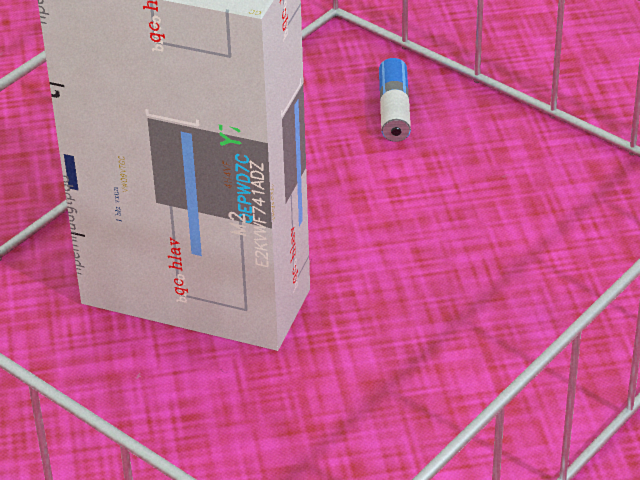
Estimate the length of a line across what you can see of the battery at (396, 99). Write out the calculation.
True size ≈ 1.4 cm
Edge pixels: (380, 100), (408, 99)
Apparent size = sqrt((408 - 380)^2 + (100 - 99)^2) = 28 px
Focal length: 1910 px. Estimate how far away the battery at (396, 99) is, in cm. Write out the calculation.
Depth = focal length * true size / apparent size = 1910 * 1.4 / 28 = 95.5 cm
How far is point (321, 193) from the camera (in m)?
0.908
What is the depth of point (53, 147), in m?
0.938
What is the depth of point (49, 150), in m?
0.936
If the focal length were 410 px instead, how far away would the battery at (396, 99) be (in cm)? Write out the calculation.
Depth = focal length * true size / apparent size = 410 * 1.4 / 28 = 20.5 cm
